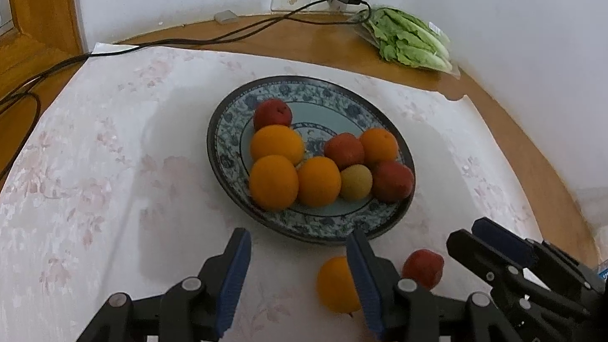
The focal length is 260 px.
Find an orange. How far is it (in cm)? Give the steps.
Pixel: (273, 178)
Edges: (273, 155), (273, 210)
Size in pixels = 210 - 155 = 55 px
Actual size: about 3.4 cm
Distance from the camera = focal length * actual size / size in pixels = 260 * 3.4 / 55 = 16.1 cm
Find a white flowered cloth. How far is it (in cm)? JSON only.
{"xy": [113, 199], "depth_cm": 15.0}
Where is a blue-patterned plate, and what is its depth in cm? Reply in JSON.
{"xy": [324, 110], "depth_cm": 25.2}
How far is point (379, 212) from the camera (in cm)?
18.6
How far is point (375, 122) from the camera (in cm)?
24.8
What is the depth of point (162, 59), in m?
0.263
